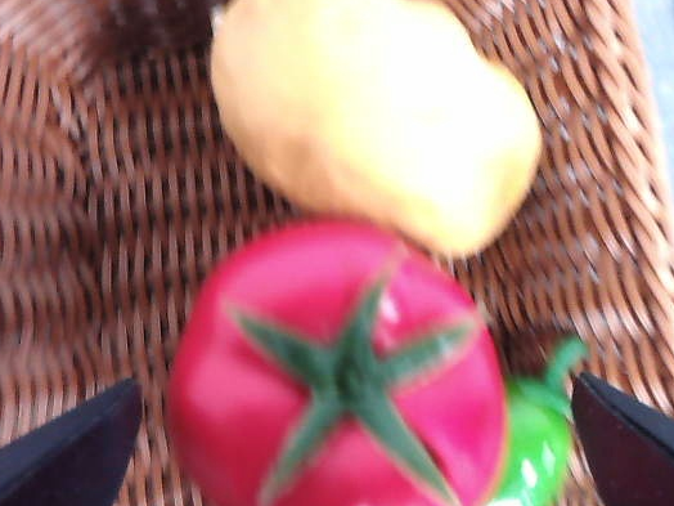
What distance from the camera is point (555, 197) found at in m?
0.171

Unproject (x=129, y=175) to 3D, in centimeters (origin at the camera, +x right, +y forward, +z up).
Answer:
(-6.7, 19.3, 2.5)

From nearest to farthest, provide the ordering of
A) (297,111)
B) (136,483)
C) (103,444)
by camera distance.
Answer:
(103,444) < (297,111) < (136,483)

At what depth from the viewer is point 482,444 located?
0.130 m

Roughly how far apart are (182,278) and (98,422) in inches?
3.51

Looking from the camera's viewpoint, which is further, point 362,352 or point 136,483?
point 136,483

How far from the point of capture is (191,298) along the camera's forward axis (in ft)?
0.627

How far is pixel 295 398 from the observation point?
0.122m

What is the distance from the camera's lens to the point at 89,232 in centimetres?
18.8

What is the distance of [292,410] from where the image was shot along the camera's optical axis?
12.2 centimetres

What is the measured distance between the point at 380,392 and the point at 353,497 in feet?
0.071

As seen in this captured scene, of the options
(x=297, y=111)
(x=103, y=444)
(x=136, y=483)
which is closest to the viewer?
(x=103, y=444)

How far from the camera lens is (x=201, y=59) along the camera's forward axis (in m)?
0.199

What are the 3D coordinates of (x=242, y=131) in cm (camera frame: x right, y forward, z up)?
(-2.4, 15.3, 3.1)

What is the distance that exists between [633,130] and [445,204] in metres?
0.055

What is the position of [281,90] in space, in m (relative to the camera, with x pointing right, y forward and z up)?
(-0.014, 0.142, 0.039)

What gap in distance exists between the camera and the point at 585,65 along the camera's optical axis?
0.158m

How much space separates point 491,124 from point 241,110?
64 mm

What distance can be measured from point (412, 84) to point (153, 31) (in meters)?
0.096

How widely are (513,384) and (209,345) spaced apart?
9.0cm

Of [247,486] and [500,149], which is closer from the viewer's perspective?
[247,486]

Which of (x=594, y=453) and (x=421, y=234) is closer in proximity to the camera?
(x=594, y=453)

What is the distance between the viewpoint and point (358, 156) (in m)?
0.142
